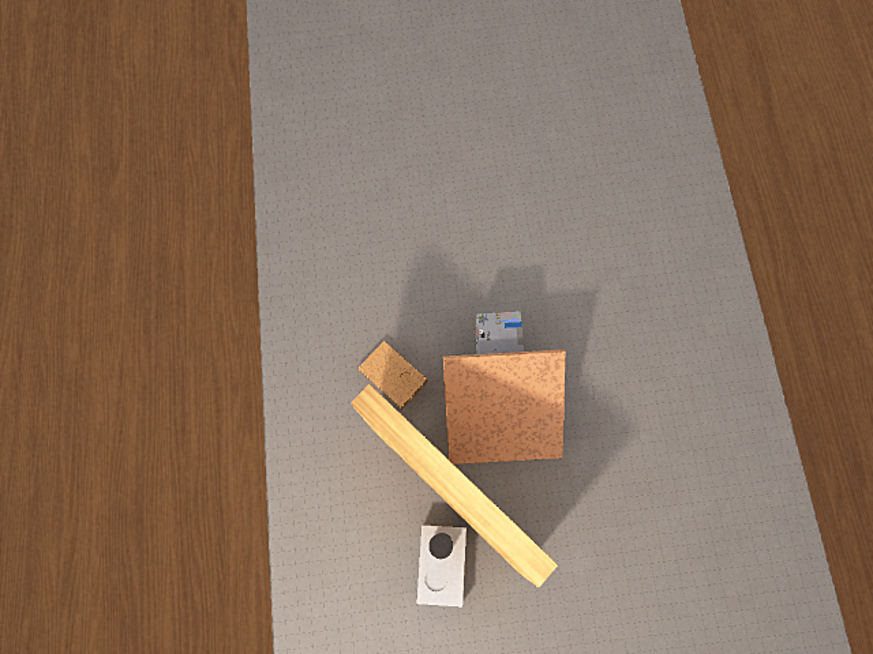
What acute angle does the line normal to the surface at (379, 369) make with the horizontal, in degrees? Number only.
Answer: 90
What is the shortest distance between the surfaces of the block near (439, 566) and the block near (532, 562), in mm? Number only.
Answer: 5
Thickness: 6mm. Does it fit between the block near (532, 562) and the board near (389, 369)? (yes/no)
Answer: yes
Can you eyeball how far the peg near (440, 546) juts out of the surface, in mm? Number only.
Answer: 54
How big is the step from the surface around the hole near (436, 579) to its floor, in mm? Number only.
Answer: 3
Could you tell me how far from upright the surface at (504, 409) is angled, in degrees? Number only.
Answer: 48
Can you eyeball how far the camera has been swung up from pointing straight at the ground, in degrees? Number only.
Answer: 16
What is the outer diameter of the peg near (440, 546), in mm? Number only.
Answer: 21
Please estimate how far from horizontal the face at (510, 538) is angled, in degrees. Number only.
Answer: 0
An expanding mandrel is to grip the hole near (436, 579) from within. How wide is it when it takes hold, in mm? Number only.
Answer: 21
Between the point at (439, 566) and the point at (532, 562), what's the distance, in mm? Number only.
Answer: 145
